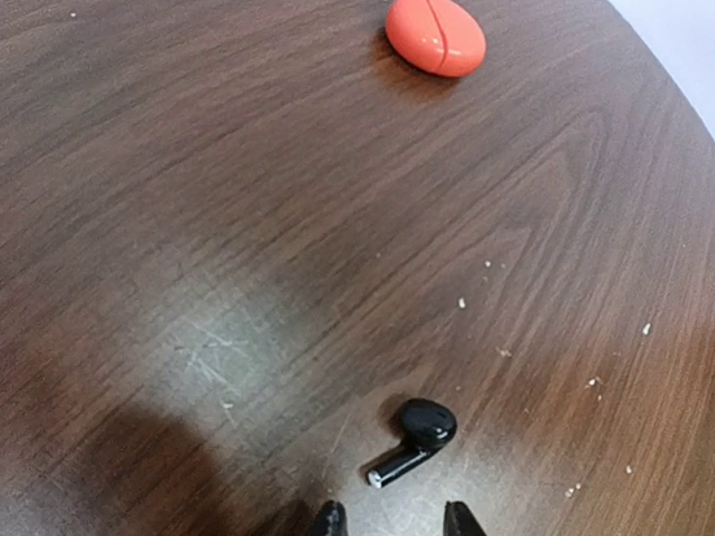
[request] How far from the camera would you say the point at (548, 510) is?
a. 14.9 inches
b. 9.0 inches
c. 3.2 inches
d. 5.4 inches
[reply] d. 5.4 inches
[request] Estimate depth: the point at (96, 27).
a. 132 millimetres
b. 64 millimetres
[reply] a. 132 millimetres
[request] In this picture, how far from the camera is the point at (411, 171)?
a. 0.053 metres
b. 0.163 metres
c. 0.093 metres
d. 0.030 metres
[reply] b. 0.163 metres
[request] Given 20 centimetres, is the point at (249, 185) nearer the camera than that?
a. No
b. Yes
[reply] b. Yes
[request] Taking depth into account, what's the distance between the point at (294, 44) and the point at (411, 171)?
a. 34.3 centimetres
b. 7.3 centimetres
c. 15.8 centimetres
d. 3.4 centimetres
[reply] b. 7.3 centimetres
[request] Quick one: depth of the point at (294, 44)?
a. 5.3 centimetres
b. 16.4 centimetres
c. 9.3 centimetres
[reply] b. 16.4 centimetres
